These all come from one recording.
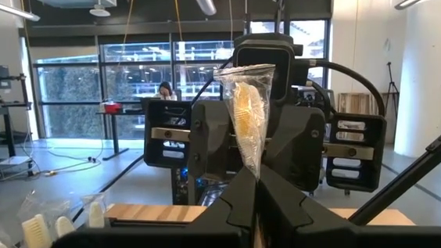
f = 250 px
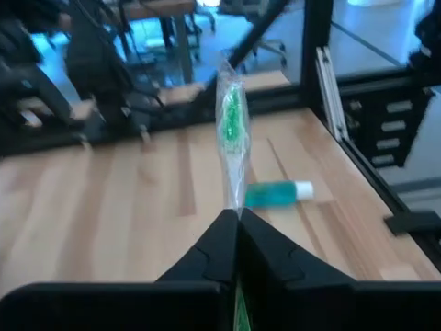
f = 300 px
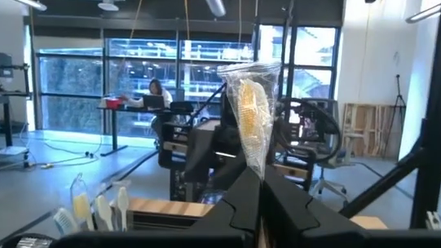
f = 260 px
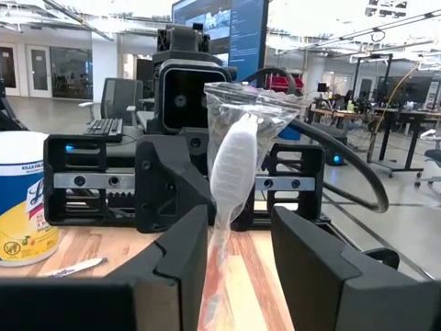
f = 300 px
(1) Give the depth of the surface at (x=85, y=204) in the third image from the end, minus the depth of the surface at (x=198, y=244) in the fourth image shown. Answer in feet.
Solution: 1.1ft
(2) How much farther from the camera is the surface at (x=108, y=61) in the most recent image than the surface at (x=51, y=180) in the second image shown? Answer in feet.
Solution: 15.8ft
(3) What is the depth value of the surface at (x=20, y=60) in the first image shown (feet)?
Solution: ~15.4ft
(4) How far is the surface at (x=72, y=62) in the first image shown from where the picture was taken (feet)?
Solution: ~15.4ft
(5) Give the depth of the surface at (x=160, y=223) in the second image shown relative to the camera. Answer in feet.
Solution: ~1.2ft
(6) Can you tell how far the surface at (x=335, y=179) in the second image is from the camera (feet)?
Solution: ~1.3ft
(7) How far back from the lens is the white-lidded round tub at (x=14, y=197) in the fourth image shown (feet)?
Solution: ~1.5ft
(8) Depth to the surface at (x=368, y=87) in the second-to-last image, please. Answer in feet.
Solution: ~13.2ft
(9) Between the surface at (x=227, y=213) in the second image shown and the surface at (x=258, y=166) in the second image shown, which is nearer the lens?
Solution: The surface at (x=227, y=213) in the second image shown
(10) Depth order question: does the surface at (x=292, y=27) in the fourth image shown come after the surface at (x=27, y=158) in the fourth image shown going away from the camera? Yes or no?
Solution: Yes
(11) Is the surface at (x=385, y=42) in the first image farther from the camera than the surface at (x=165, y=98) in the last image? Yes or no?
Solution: Yes
